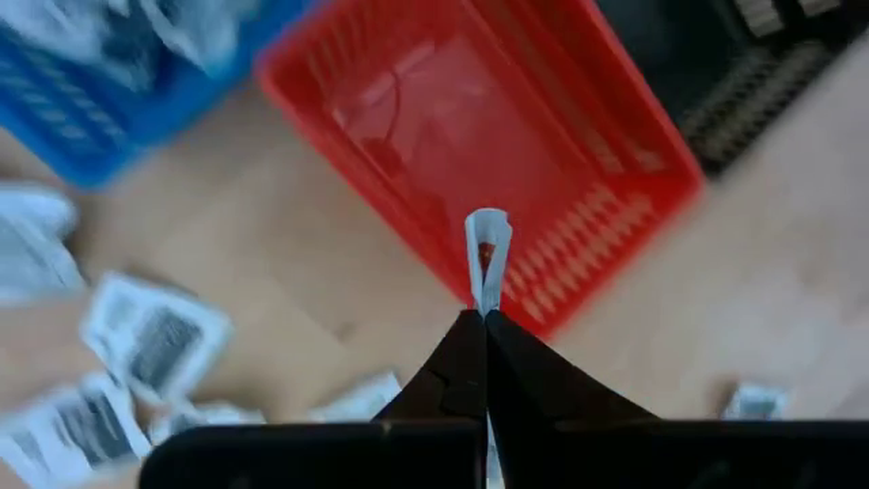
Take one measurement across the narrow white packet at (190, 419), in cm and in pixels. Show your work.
True size ≈ 4.4 cm
Opposite edges: (149, 428), (243, 409)
Size in the image = sqrt((243 - 149)^2 + (428 - 409)^2) = 96 px
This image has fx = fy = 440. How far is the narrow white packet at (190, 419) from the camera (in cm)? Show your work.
Distance from the camera = focal length * true size / size in the image = 440 * 4.4 / 96 = 20.2 cm
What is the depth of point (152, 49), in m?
0.171
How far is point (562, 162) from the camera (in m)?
0.230
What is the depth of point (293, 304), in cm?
21.4
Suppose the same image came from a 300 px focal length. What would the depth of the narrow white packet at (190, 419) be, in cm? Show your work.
Distance from the camera = focal length * true size / size in the image = 300 * 4.4 / 96 = 13.8 cm
